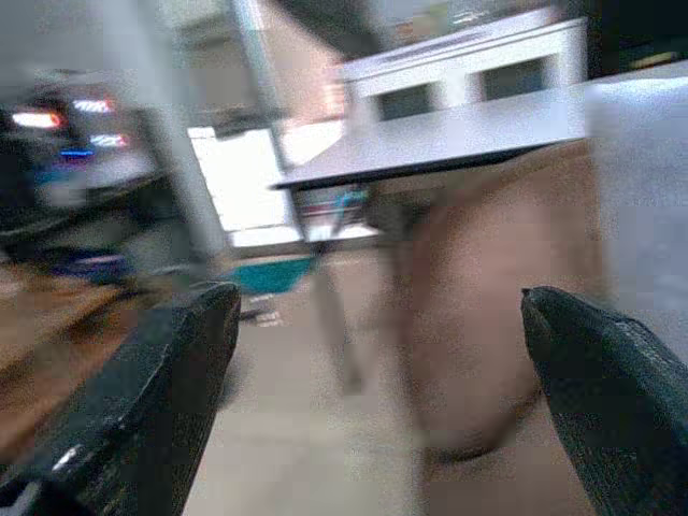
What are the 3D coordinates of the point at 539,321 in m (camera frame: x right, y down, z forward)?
(0.041, 0.014, 0.093)

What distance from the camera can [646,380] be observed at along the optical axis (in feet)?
0.203

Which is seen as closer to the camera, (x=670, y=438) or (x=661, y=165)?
(x=670, y=438)

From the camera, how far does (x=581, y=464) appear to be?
0.258 ft

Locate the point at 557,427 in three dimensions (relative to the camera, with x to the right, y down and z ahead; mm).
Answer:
(42, 34, 88)

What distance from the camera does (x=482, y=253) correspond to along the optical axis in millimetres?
651

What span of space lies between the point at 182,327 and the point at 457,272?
0.586 meters

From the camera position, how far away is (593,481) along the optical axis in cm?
7.4

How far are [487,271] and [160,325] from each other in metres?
0.618

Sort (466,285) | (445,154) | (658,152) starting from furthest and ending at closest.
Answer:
1. (445,154)
2. (466,285)
3. (658,152)

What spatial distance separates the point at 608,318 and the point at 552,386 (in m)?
0.022

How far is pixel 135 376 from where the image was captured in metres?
0.062

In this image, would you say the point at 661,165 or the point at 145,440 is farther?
the point at 661,165

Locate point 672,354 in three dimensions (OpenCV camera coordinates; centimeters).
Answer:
(4.9, 1.5, 6.6)

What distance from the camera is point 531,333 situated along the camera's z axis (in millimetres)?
97

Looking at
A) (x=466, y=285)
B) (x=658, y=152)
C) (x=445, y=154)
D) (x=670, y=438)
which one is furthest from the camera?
(x=445, y=154)

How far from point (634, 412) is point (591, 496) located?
2.2 centimetres

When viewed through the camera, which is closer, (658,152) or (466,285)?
(658,152)

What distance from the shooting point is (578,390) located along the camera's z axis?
7.9 centimetres

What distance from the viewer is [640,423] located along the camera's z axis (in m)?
0.062

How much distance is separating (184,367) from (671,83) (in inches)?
12.50

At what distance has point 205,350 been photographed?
7.9 centimetres
